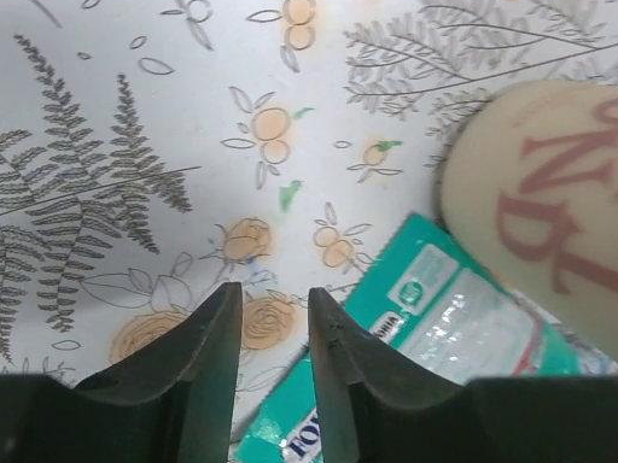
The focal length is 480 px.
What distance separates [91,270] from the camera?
0.160m

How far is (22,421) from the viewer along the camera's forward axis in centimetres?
3.0

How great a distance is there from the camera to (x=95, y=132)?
0.142 metres

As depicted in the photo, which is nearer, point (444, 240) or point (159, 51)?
point (159, 51)

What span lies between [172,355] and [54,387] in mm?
56

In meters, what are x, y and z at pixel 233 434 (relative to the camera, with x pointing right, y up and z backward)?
(-0.035, -0.095, -0.216)

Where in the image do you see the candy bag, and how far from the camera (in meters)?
(445, 321), 0.204 meters

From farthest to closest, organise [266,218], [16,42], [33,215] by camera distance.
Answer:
1. [266,218]
2. [33,215]
3. [16,42]

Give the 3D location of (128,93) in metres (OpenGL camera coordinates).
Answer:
(-0.055, 0.042, -0.141)

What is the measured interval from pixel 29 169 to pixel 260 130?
0.074 metres

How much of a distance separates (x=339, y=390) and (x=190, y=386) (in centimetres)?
2.3

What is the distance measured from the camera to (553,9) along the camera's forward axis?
18.0cm

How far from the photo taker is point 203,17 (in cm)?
13.9

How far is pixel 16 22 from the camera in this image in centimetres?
12.3

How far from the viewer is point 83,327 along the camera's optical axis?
0.552ft

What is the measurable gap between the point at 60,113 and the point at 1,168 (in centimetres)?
2.5

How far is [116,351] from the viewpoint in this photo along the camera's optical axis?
6.98 inches
